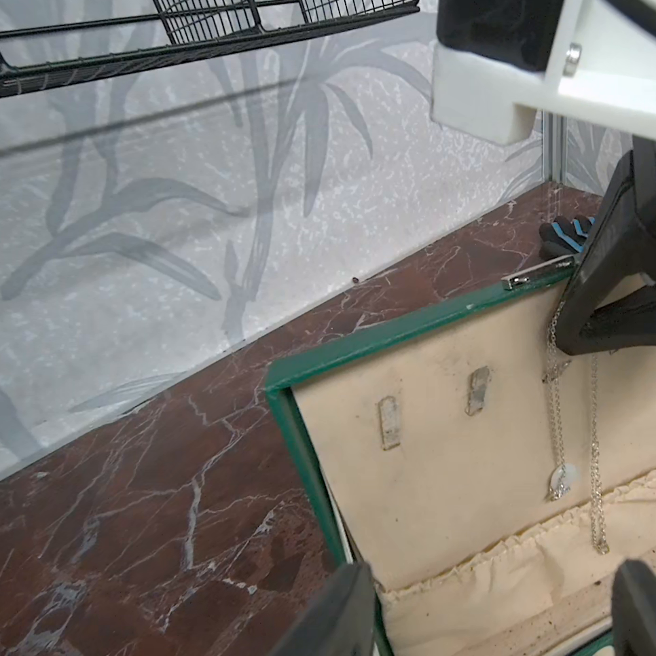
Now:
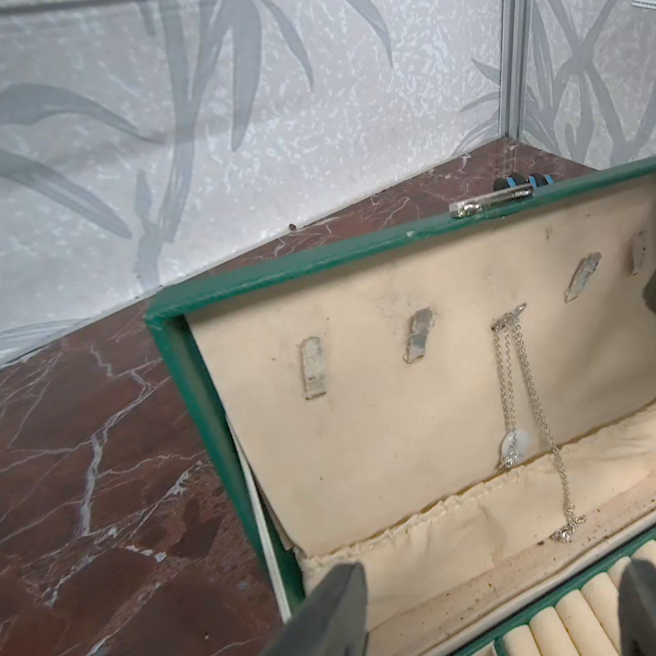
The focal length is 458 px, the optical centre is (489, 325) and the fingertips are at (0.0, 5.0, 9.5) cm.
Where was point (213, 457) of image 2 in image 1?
[308, 503]
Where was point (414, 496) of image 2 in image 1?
[477, 536]
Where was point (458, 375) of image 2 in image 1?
[513, 424]
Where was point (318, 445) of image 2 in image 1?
[394, 490]
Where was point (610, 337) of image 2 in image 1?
[655, 384]
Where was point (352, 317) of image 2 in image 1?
[421, 377]
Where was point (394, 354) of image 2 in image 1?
[457, 407]
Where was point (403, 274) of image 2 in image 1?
[464, 338]
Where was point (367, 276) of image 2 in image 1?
[433, 341]
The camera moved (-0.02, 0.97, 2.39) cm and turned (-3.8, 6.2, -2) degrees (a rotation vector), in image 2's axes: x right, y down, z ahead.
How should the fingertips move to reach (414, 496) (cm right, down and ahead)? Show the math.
In image 1: (477, 536)
Lens distortion: small
Corrected for the turn = (477, 536) rotated by (3.8, -6.2, 2) degrees = (421, 501)
Disparity in x = 421 - 414 = 7 px, too small to triangulate
Depth ≈ 20.8 cm
Right of the camera ≈ -3.4 cm
Down from the camera ≈ 7.3 cm
Offset = (right, down, depth) - fingertips = (-3.4, 7.3, 20.8) - (0.0, 5.0, 9.5) = (-3.4, 2.3, 11.3) cm
If I closed now, would that point be between the fingertips? no
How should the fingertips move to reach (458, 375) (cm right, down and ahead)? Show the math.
In image 1: (513, 424)
Lens distortion: small, but non-square pixels can throw off triangulation
Depth ≈ 20.1 cm
Right of the camera = (x - centre x) * depth / focal length = (458 - 489) * 20.1 / 458 = -1.4 cm
Down from the camera = (y - centre y) * depth / focal length = (375 - 325) * 20.1 / 458 = 2.2 cm
Offset = (right, down, depth) - fingertips = (-1.4, 2.2, 20.1) - (0.0, 5.0, 9.5) = (-1.4, -2.8, 10.6) cm
If I closed now, would that point be between the fingertips? no
